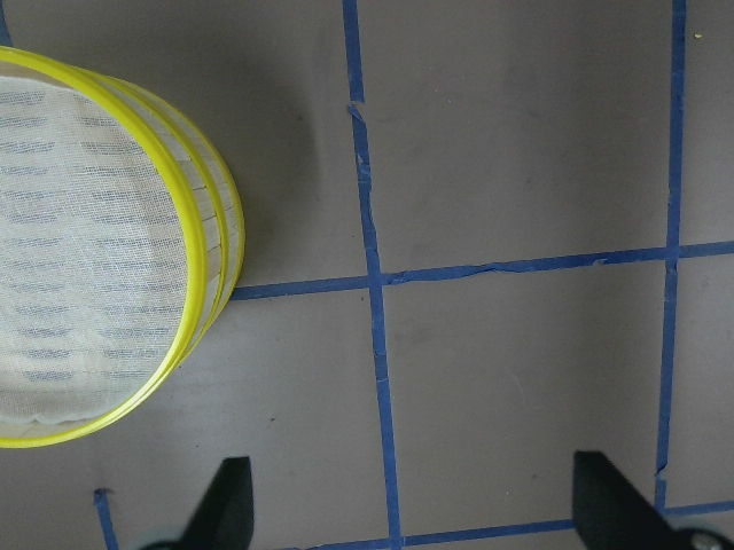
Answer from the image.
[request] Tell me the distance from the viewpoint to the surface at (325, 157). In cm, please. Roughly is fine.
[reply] about 39 centimeters
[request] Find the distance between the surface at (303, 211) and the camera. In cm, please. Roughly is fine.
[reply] about 40 centimeters
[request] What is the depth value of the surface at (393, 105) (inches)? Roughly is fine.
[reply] about 15 inches
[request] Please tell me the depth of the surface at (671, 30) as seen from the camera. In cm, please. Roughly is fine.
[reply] about 38 centimeters
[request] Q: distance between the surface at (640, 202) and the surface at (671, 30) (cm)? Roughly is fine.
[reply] about 12 centimeters
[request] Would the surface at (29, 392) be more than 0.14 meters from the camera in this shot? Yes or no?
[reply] yes
